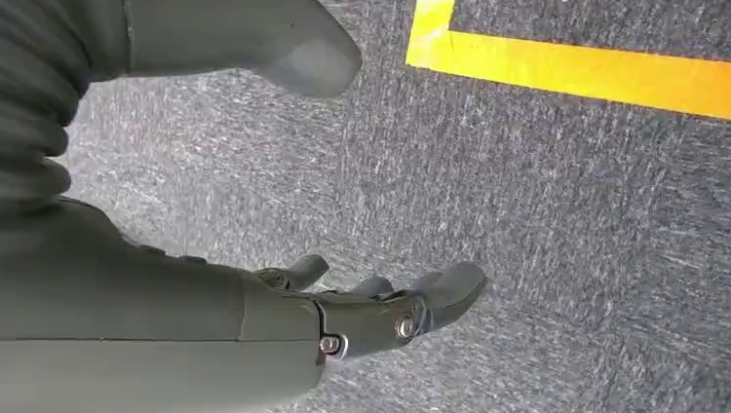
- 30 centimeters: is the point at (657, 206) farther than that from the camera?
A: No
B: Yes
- B: Yes
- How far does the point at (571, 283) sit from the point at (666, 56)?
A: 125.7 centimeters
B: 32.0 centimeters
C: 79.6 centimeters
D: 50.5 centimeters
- B: 32.0 centimeters
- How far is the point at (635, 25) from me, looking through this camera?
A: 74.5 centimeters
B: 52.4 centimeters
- B: 52.4 centimeters
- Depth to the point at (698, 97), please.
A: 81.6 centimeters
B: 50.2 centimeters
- B: 50.2 centimeters
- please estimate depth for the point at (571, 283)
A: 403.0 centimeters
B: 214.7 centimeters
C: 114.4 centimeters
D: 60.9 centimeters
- D: 60.9 centimeters
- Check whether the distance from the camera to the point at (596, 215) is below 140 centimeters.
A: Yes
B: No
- A: Yes
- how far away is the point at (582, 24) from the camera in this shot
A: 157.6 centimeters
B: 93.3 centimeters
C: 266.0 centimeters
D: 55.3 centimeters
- D: 55.3 centimeters
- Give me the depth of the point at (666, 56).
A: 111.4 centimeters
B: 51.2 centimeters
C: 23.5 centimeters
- B: 51.2 centimeters
